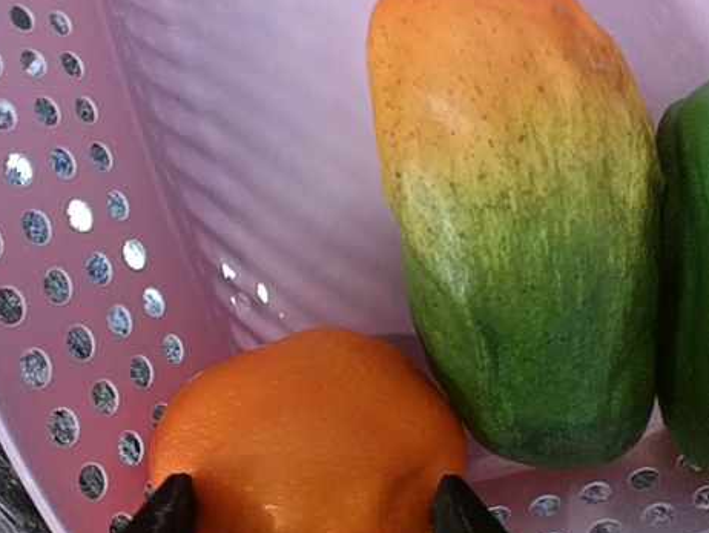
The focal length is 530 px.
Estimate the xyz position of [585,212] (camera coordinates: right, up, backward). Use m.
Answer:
(0.039, 0.009, -0.083)

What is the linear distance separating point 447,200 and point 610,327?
0.04 meters

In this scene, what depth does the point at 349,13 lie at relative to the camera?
0.13 m

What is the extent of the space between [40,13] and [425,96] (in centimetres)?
11.0

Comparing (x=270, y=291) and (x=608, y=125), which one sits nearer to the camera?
(x=608, y=125)

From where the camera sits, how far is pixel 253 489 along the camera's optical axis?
0.291ft

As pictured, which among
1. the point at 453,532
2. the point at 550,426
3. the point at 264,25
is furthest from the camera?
the point at 264,25

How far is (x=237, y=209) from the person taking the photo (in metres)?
0.15

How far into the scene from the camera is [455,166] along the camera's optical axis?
0.09 metres

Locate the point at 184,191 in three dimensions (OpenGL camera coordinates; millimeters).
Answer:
(-51, 23, -152)

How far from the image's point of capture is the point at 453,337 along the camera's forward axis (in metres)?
0.10

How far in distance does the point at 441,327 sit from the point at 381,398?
1.8 cm

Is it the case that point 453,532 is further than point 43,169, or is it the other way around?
point 43,169

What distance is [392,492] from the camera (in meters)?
0.09

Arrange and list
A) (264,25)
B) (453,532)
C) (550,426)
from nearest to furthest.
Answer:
(453,532), (550,426), (264,25)

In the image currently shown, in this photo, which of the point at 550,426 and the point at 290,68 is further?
the point at 290,68

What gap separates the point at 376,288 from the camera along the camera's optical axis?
0.15 metres

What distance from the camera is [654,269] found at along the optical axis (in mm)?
89

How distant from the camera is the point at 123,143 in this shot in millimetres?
140

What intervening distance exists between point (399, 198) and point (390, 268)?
0.05 meters

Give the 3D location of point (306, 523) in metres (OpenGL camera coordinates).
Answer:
(-0.008, -0.046, -0.087)

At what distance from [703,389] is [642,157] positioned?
4.6cm

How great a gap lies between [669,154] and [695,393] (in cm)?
4.7
